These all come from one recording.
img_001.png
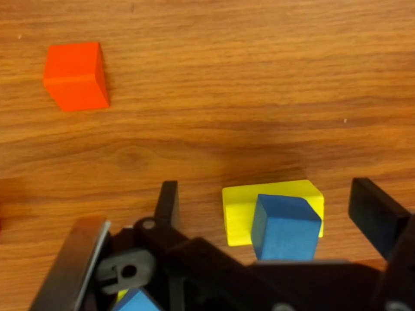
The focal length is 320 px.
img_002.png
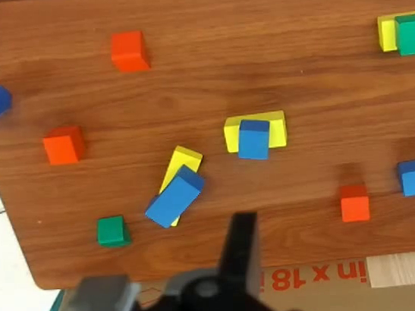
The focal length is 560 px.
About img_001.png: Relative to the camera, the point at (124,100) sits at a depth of 0.197 m.
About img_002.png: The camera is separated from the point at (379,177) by 0.585 m.
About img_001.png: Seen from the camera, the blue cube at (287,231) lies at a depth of 0.158 m.
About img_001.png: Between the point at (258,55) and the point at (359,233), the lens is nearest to the point at (258,55).
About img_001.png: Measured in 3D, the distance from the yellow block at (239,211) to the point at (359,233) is 0.100 m.
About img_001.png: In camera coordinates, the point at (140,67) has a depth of 0.192 m.
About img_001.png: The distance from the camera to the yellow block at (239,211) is 0.189 m.
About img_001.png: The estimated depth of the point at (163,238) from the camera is 0.105 m.
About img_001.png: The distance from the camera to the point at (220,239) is 0.226 m.
